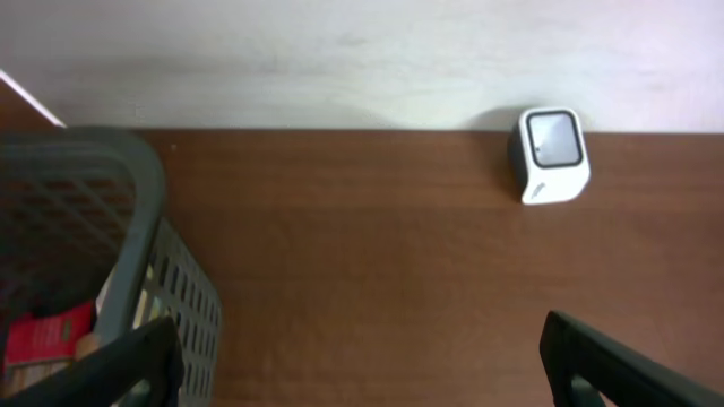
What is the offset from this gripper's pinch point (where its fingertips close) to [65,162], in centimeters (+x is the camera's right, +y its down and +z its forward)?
(-23.1, -6.7, 18.7)

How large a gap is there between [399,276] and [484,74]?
12.36 inches

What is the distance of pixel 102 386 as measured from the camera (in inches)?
2.68

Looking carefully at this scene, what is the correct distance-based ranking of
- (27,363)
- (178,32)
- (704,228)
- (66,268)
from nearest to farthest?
(27,363) → (66,268) → (178,32) → (704,228)

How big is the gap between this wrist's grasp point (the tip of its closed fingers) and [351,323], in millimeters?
401

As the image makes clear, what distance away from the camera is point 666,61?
1.632 feet

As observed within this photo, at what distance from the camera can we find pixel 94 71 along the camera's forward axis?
54.9 cm

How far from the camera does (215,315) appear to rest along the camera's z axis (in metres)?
0.423

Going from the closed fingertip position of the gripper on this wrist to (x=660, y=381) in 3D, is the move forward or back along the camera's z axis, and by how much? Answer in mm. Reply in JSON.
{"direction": "back", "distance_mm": 32}

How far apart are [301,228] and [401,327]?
20.0cm

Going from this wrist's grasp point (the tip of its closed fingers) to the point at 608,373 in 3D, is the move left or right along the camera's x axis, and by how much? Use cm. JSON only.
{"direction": "right", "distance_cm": 4.9}

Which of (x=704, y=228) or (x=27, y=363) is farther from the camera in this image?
(x=704, y=228)

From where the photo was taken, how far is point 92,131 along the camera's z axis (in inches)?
10.50

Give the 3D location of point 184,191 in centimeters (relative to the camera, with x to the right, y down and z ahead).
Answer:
(-28.3, -2.1, 58.1)

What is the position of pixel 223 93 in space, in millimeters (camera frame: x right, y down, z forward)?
(-221, -176, 578)

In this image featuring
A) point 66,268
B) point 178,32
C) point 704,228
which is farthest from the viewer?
point 704,228

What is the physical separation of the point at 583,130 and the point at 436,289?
15.32 inches

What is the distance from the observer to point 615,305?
48.2cm

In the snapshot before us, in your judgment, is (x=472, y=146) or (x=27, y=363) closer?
(x=27, y=363)

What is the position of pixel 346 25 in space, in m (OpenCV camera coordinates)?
(-0.021, -0.230, 0.469)

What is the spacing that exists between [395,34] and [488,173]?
25.8 cm

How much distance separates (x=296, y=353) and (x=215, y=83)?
0.412m

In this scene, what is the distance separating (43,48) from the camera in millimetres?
517

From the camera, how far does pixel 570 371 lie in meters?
0.083

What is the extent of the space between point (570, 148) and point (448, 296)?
0.901ft

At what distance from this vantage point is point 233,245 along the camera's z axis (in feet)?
1.753

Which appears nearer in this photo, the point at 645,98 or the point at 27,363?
the point at 27,363
